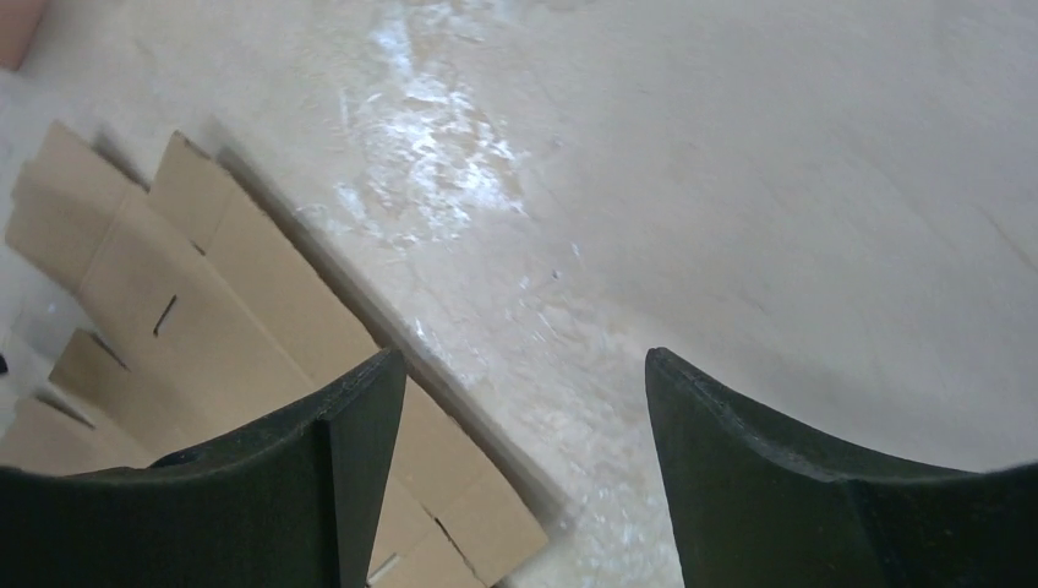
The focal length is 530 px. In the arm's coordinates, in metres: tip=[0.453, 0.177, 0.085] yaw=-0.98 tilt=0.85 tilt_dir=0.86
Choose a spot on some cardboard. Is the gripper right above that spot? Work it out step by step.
Cardboard: pixel (231, 333)
Where the gripper would land: (576, 324)
Offset right in the picture ≈ -0.181 m
Offset up in the picture ≈ -0.013 m
Picture right, in the arm's axes = (cos(yaw), sin(yaw)) = (cos(-0.98), sin(-0.98)) = (0.557, -0.830)
Picture up, in the arm's axes = (-sin(yaw), cos(yaw)) = (0.830, 0.557)
Move = offset right * picture right + offset up * picture up = -0.181 * (0.557, -0.830) + (-0.013) * (0.830, 0.557) = (-0.112, 0.143) m
Goal = tip + move = (0.453, 0.177) + (-0.112, 0.143) = (0.341, 0.320) m
Distance to move = sqrt((-0.112)^2 + 0.143^2) = 0.182 m
Lined up (within 0.02 m)? 0.182 >= 0.02, so no
